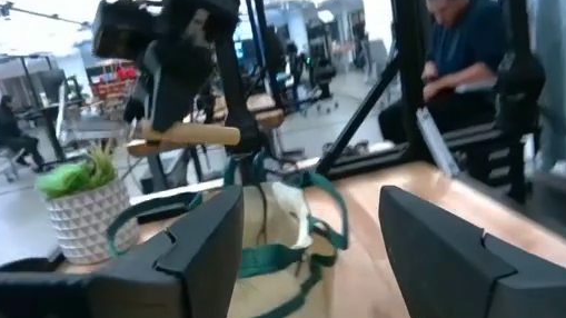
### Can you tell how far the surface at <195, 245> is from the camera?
I'd say 7 cm.

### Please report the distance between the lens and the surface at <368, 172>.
78 cm from the camera.

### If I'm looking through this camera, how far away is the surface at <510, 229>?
Its depth is about 49 cm.

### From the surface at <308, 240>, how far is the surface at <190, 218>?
About 22 cm.

